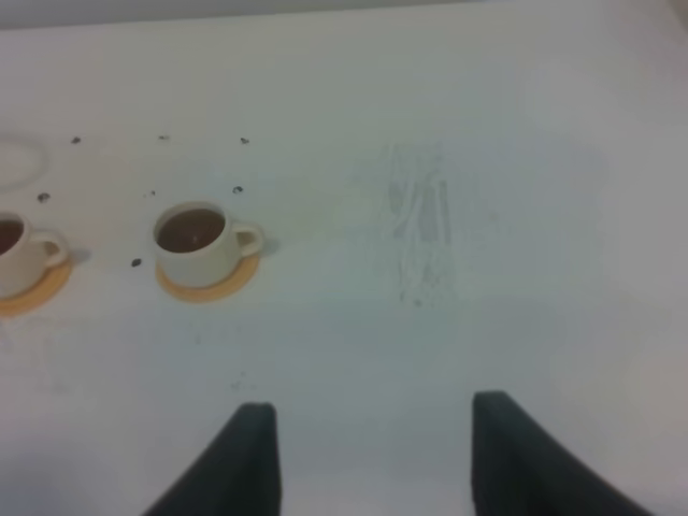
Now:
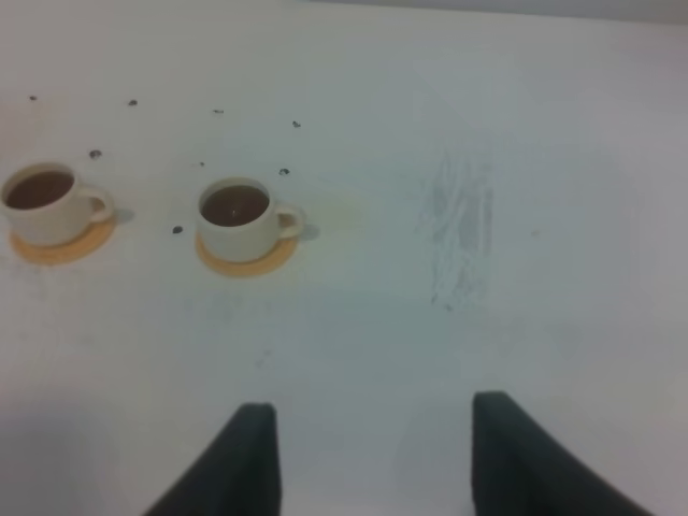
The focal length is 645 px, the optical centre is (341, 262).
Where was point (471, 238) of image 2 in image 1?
[431, 230]
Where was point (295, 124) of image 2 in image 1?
[243, 140]
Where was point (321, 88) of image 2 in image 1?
[264, 101]
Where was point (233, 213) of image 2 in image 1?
[193, 238]
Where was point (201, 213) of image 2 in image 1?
[157, 242]
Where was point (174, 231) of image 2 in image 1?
[133, 264]
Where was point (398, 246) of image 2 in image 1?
[360, 249]
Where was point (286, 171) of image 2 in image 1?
[239, 189]
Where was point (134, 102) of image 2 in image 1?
[78, 140]
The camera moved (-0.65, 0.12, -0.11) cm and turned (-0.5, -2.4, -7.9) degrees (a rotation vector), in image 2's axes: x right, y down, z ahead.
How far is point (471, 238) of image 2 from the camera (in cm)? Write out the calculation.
Same point in image 1: (431, 230)
Lens distortion: small
Without the rotation = (431, 230) rotated by (0.5, 2.4, 7.9) degrees = (463, 239)
Parallax in x = 463 - 471 = -8 px, too small to triangulate
Estimated depth ≈ 46.7 cm
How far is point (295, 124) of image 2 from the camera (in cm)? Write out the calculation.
Same point in image 1: (243, 140)
Lens distortion: small
Without the rotation = (243, 140) rotated by (0.5, 2.4, 7.9) degrees = (288, 124)
Parallax in x = 288 - 295 = -7 px, too small to triangulate
Estimated depth ≈ 56.1 cm
